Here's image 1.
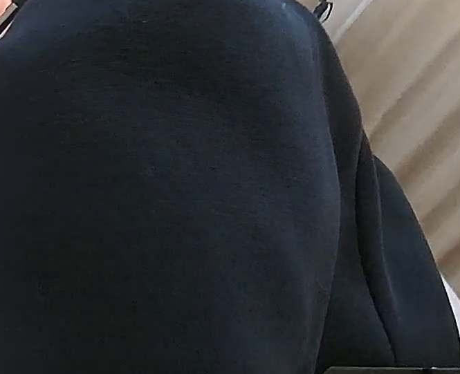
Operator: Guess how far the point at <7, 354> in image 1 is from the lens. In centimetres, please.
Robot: Its depth is about 7.3 centimeters.
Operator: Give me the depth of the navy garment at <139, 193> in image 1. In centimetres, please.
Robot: About 7.8 centimeters.
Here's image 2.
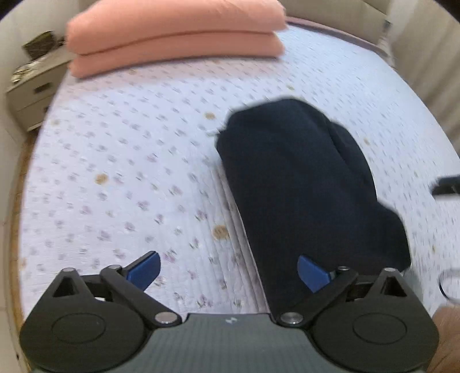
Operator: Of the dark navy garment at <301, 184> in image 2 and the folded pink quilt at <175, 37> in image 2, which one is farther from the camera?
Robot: The folded pink quilt, by depth.
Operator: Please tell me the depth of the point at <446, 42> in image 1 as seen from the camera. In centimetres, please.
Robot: Around 175.7 centimeters.
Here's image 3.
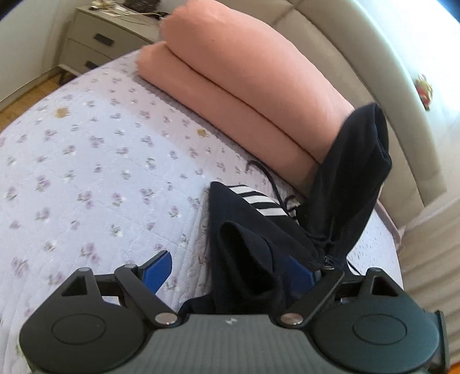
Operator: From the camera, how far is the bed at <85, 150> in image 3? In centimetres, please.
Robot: 19.3 centimeters, roughly.
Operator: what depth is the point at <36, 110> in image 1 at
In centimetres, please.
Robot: That's 7.8 centimeters.
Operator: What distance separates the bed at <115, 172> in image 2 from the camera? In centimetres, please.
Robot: The depth is 29.6 centimeters.
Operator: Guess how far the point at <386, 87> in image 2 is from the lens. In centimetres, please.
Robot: Looks like 67.5 centimeters.
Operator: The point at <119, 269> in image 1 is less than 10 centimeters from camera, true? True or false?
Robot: true
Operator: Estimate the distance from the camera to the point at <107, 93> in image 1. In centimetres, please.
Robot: Close to 8.1 centimeters.
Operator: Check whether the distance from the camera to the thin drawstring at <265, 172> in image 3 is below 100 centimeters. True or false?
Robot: true
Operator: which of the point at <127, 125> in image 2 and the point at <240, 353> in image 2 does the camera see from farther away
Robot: The point at <127, 125> in image 2 is the farther one.
